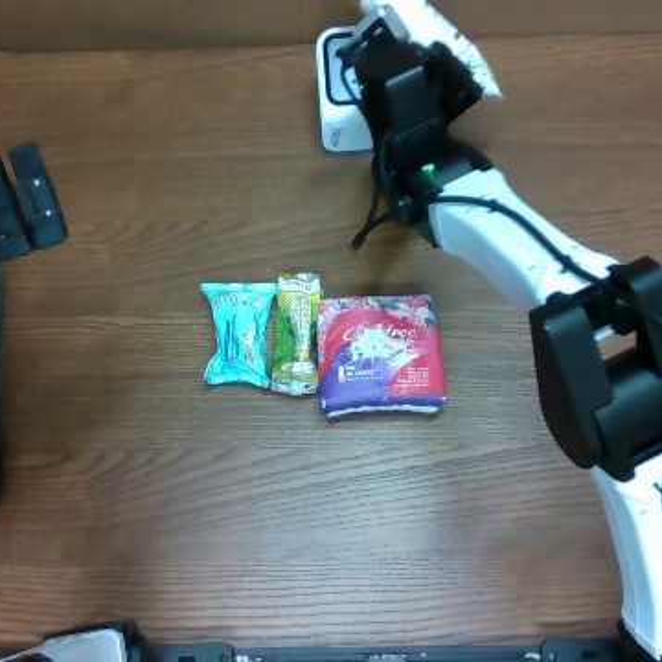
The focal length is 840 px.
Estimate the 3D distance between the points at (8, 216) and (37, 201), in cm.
2.6
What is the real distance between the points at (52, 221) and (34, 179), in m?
0.030
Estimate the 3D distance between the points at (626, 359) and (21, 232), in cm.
41.6
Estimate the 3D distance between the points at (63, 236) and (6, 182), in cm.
5.2
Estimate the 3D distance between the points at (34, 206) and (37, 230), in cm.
1.6
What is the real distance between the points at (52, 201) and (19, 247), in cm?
3.9
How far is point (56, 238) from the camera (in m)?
0.565
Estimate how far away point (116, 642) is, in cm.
67.0
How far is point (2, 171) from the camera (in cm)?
53.0
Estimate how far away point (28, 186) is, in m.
0.553
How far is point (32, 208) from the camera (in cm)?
55.8
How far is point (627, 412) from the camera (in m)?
0.558
